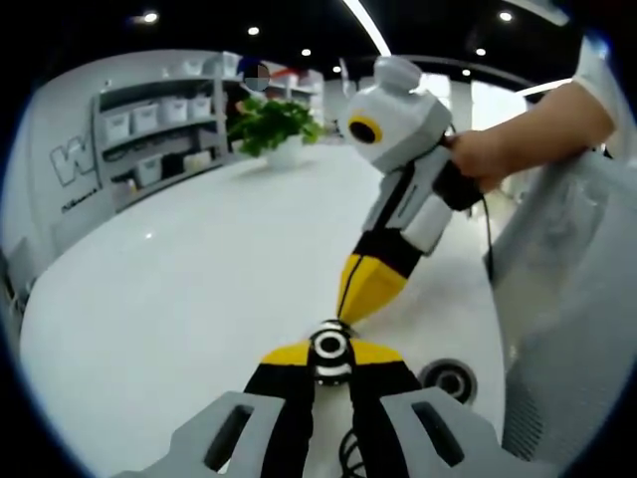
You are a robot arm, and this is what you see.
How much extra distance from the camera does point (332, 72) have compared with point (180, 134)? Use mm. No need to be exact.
1931
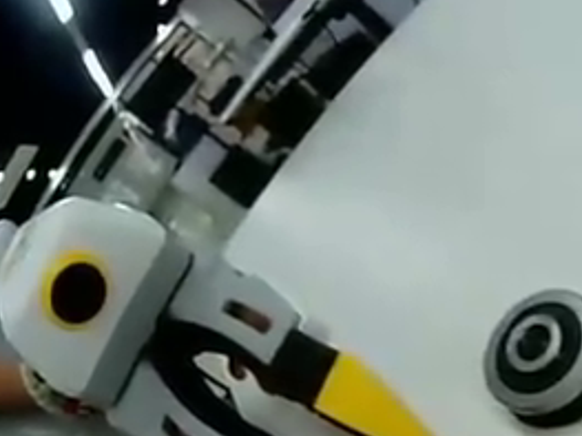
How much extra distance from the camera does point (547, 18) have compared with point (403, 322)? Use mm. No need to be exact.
79
